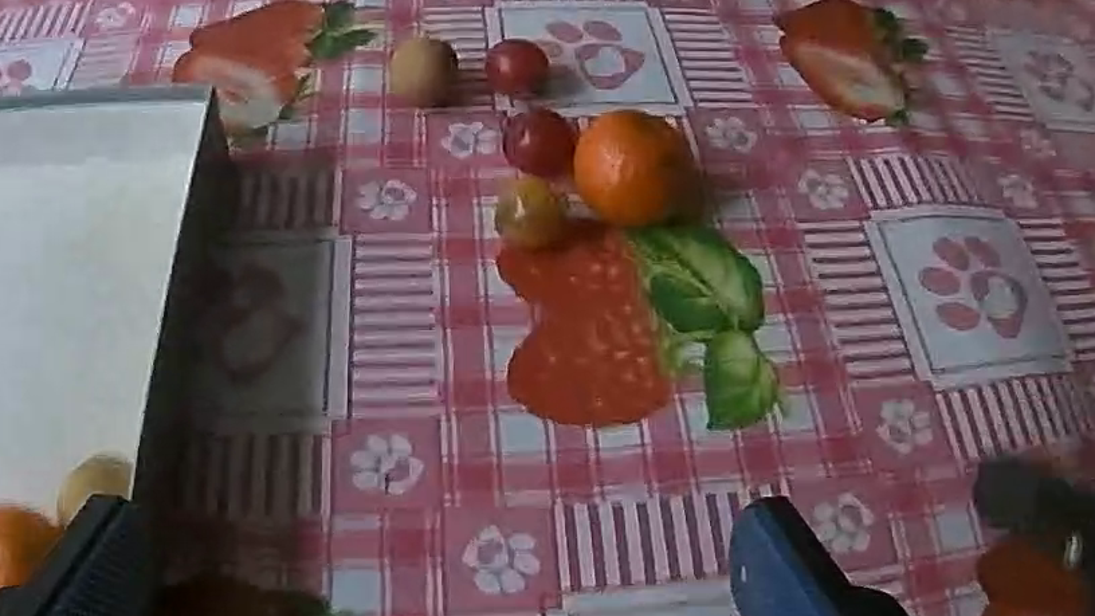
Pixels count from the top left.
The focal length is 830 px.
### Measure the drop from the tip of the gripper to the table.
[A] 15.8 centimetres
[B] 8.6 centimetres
[B]

